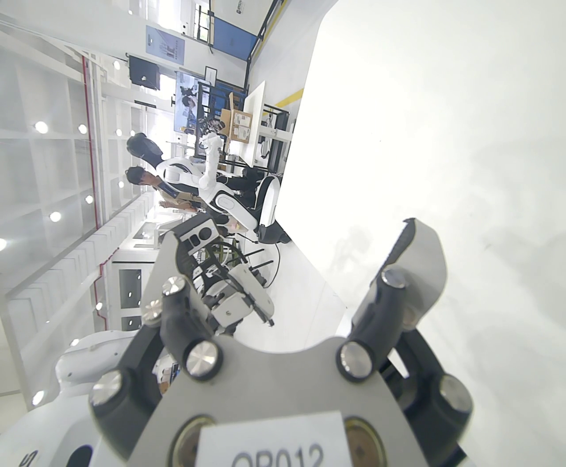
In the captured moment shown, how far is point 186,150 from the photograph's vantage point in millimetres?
5126

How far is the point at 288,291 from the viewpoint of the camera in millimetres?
2463

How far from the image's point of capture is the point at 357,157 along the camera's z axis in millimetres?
349

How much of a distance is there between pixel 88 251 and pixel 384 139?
5743mm

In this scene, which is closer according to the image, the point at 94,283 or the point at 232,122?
the point at 232,122

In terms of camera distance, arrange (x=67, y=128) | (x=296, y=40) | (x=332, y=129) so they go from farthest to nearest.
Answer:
(x=67, y=128) > (x=296, y=40) > (x=332, y=129)

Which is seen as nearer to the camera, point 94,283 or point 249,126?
point 249,126

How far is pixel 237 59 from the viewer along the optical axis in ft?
14.181

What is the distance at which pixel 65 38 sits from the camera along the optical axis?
11.798 ft

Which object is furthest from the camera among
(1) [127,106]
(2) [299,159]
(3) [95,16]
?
(1) [127,106]

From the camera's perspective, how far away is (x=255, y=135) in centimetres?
141.4

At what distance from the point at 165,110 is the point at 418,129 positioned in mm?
6013

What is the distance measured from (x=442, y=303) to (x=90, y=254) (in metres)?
5.828

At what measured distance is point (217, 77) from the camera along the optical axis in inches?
168.46

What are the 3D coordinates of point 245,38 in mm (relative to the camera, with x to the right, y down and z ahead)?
(-750, -3361, 3593)

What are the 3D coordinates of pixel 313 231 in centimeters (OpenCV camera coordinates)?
(6.5, 1.7, 46.8)

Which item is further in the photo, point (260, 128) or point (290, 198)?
point (260, 128)

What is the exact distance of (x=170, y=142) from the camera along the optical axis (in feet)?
16.215

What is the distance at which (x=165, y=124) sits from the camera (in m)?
4.918

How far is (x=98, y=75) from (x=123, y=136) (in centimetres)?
126.8

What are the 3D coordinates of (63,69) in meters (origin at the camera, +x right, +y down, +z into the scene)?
(-4.428, -3.060, 3.847)

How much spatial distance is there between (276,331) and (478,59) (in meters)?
3.071

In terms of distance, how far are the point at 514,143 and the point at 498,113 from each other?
1.34 inches
